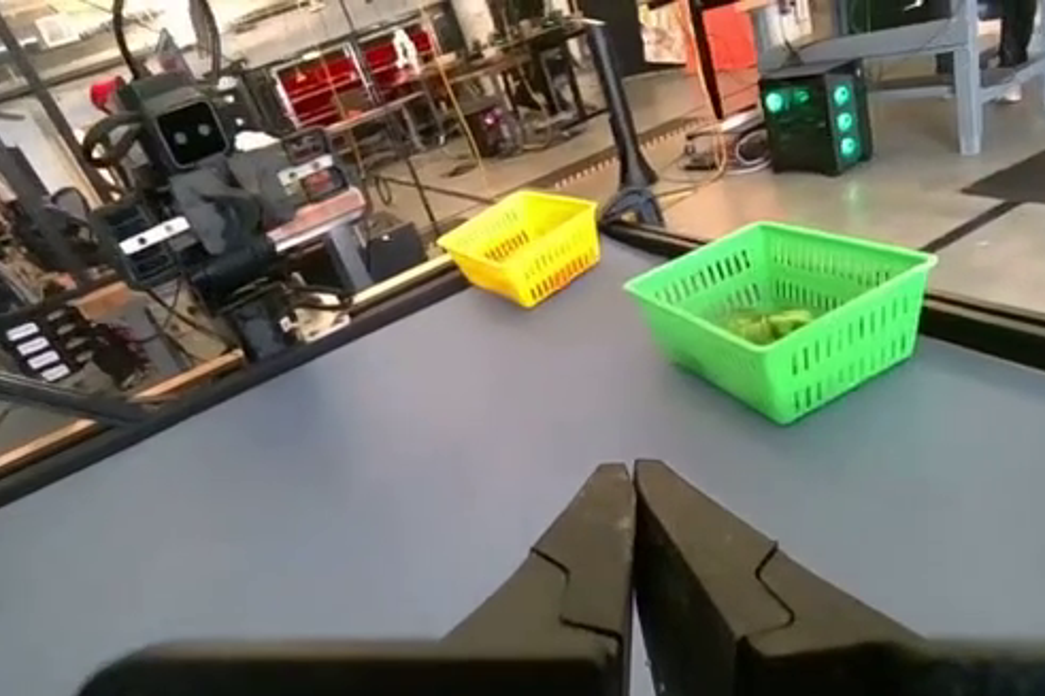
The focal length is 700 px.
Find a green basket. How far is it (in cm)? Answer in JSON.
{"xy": [777, 267], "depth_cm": 47.1}
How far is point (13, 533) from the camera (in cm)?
58.8
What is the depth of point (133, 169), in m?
0.54
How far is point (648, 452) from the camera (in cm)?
38.8
